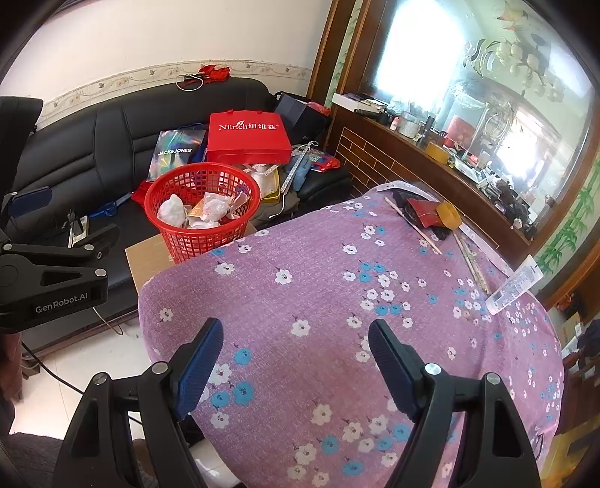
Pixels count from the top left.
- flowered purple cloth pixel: <319, 285>
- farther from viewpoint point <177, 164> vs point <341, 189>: point <341, 189>
